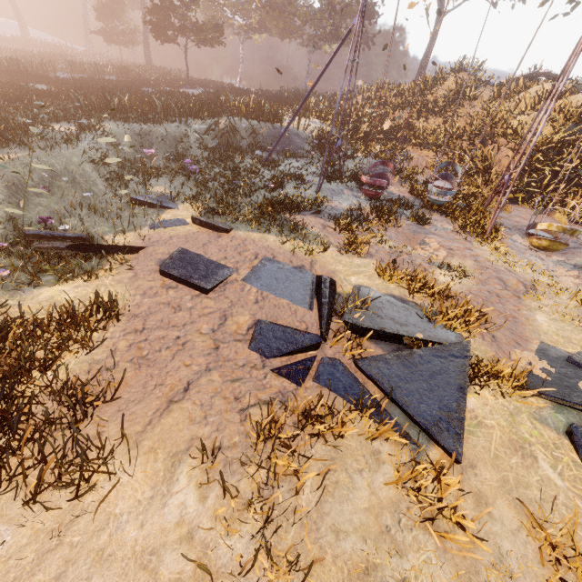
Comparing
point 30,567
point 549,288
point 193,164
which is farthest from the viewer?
point 193,164

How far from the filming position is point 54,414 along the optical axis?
341cm

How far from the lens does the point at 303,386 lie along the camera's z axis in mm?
4414

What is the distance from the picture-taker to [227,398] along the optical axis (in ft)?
12.7

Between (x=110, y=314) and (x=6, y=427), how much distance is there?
1.98 metres

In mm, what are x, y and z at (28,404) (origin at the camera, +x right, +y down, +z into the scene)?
(-3147, 1358, 3490)

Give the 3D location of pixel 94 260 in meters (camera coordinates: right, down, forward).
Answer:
(-3.99, -0.62, 5.89)

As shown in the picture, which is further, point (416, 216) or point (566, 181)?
point (566, 181)

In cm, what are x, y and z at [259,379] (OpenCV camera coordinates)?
(-47, 134, 439)

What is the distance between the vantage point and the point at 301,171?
536 inches

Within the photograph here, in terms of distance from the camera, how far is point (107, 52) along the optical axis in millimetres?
53812

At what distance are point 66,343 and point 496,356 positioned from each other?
7327mm

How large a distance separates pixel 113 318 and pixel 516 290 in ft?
29.4

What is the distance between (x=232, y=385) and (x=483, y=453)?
3523mm

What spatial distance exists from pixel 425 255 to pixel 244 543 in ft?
26.6

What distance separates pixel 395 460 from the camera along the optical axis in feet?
12.1

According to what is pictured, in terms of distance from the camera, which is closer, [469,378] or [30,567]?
[30,567]

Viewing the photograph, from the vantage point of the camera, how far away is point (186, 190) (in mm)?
10203

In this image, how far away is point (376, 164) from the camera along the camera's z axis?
1255cm

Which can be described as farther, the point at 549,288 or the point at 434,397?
the point at 549,288

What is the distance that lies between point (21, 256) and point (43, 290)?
1128 millimetres

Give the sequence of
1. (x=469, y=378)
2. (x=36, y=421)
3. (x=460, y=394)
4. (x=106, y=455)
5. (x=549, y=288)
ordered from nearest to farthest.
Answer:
1. (x=106, y=455)
2. (x=36, y=421)
3. (x=460, y=394)
4. (x=469, y=378)
5. (x=549, y=288)

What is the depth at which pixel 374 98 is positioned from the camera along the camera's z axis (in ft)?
78.8
